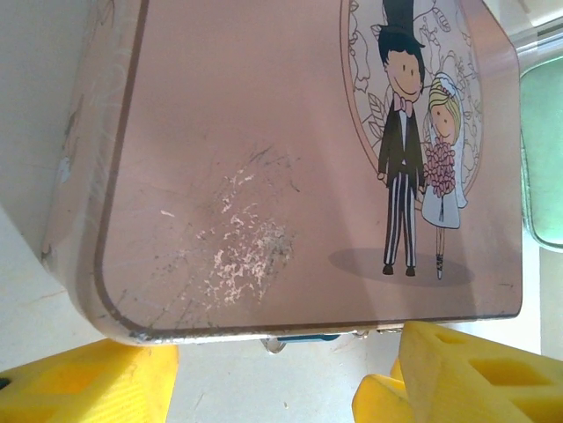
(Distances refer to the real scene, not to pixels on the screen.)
Q: Based on this photo, what's the distance between the point at (302, 66) and the point at (284, 145)? A rough figure will do. Tell me briefly.
A: About 25 mm, straight-line.
Q: depth from camera for the point at (10, 270)
A rough figure will do. Tell me briefly.
A: It's 119 mm away.
Q: Quick check: how far is the point at (104, 203) from the point at (393, 106)? A rough figure will do. Tell me briefly.
A: approx 105 mm
Q: the point at (237, 243) or the point at (393, 106) nearer to camera
Tell me briefly.
A: The point at (237, 243) is nearer.
